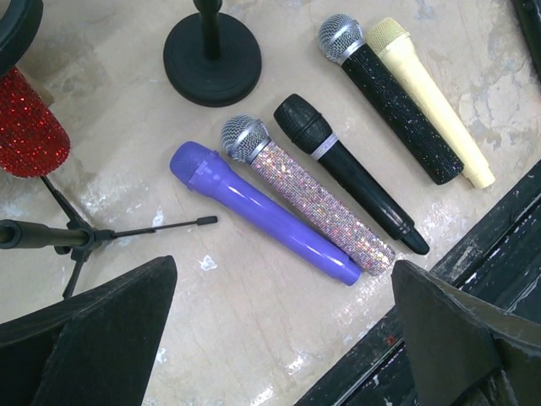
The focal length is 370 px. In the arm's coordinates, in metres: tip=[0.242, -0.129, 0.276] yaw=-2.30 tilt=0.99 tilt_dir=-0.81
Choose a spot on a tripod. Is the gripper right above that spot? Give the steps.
Tripod: at (11, 234)
Going straight down, the gripper lands at: (261, 260)
Error right in the image ≈ -0.165 m
Error up in the image ≈ 0.015 m
Image right, in the arm's axes = (cos(yaw), sin(yaw)) = (cos(-2.30), sin(-2.30)) = (-0.666, -0.746)
Image up, in the arm's axes = (-sin(yaw), cos(yaw)) = (0.746, -0.666)
Move = error right × image right + error up × image up = -0.165 × (-0.666, -0.746) + 0.015 × (0.746, -0.666) = (0.121, 0.113) m
Goal = tip + move = (0.242, -0.129) + (0.121, 0.113) = (0.363, -0.016) m
Length of the move = √(0.121² + 0.113²) = 0.166 m
Lined up (within 0.02 m)? 0.166 ≥ 0.02, so no
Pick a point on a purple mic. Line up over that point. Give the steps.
Purple mic: at (200, 169)
Going straight down, the gripper lands at: (261, 260)
Error right in the image ≈ -0.064 m
Error up in the image ≈ 0.089 m
Image right, in the arm's axes = (cos(yaw), sin(yaw)) = (cos(-2.30), sin(-2.30)) = (-0.666, -0.746)
Image up, in the arm's axes = (-sin(yaw), cos(yaw)) = (0.746, -0.666)
Move = error right × image right + error up × image up = -0.064 × (-0.666, -0.746) + 0.089 × (0.746, -0.666) = (0.109, -0.012) m
Goal = tip + move = (0.242, -0.129) + (0.109, -0.012) = (0.351, -0.141) m
Length of the move = √(0.109² + (-0.012)²) = 0.110 m
Lined up before the move (within 0.02 m)? 0.110 ≥ 0.02, so no
